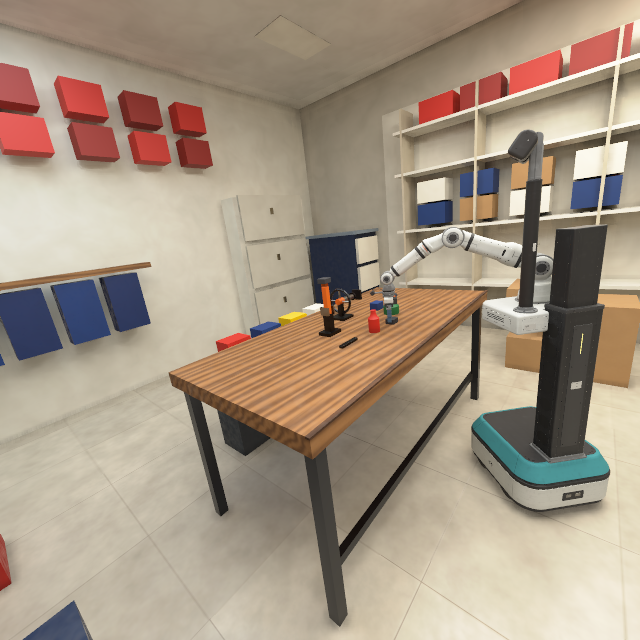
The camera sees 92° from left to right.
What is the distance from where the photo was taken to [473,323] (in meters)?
2.253

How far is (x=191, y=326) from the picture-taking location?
3747 mm

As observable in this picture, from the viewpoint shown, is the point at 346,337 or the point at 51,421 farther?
the point at 51,421

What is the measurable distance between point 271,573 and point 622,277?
3.763m

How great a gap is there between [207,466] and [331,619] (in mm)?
828

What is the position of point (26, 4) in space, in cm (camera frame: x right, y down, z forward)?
(-211.5, -227.4, 222.8)

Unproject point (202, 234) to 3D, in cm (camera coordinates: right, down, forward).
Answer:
(-142.2, -103.5, 374.1)

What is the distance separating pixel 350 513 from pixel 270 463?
63.6cm

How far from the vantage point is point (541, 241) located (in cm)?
323.9

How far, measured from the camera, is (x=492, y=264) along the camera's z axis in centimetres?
359.5

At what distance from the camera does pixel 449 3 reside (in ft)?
9.050

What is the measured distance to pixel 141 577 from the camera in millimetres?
1394

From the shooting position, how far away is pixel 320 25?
2844 mm

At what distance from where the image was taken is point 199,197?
3.670m

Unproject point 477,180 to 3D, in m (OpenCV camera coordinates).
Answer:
(1.638, -1.450, 3.214)

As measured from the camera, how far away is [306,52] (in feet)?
10.607

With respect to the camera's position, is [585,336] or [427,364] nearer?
[585,336]

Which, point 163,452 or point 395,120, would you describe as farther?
point 395,120

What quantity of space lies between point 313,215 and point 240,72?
6.886ft

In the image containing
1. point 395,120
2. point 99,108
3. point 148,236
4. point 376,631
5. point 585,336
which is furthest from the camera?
point 395,120

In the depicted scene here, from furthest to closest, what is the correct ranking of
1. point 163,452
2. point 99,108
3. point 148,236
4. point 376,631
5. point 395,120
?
point 395,120 → point 148,236 → point 99,108 → point 163,452 → point 376,631

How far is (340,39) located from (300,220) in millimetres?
2022

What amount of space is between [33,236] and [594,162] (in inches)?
189.04
